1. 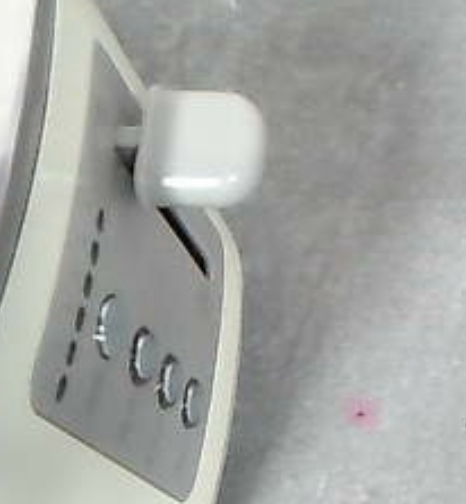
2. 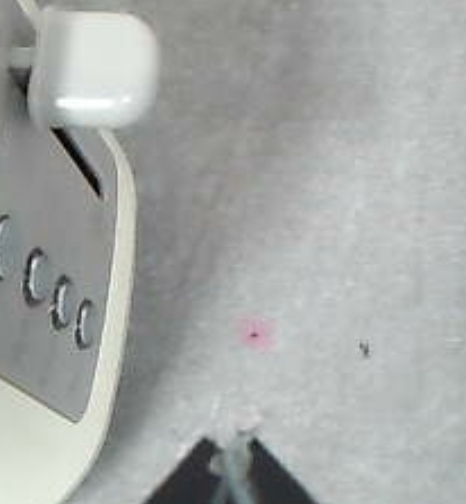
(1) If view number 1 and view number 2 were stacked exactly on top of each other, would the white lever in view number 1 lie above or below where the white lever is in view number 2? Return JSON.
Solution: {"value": "below"}
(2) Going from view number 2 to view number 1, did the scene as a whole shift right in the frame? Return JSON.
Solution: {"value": "yes"}
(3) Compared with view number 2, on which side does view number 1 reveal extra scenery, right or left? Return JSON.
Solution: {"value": "left"}
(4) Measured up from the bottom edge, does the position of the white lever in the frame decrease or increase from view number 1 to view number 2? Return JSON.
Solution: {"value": "increase"}
